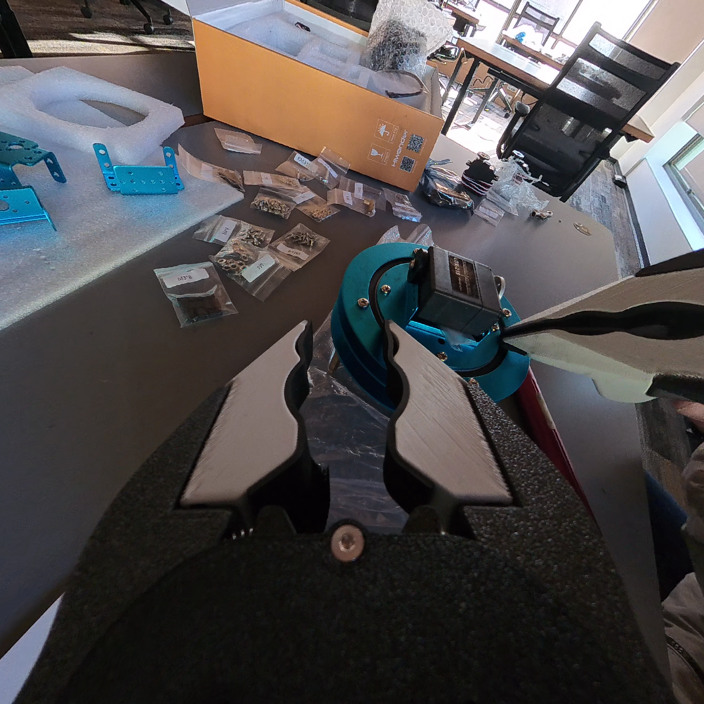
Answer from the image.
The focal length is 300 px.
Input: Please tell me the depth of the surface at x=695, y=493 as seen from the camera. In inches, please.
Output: It's 9.4 in away.
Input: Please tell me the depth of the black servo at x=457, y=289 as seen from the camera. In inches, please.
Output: It's 5.8 in away.
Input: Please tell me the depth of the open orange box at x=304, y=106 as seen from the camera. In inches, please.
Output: It's 13.7 in away.
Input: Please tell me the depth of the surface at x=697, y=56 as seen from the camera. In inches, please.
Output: It's 144.3 in away.
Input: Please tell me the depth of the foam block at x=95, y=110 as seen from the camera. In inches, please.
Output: It's 12.1 in away.
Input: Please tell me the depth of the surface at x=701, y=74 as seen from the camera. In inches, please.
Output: It's 145.5 in away.
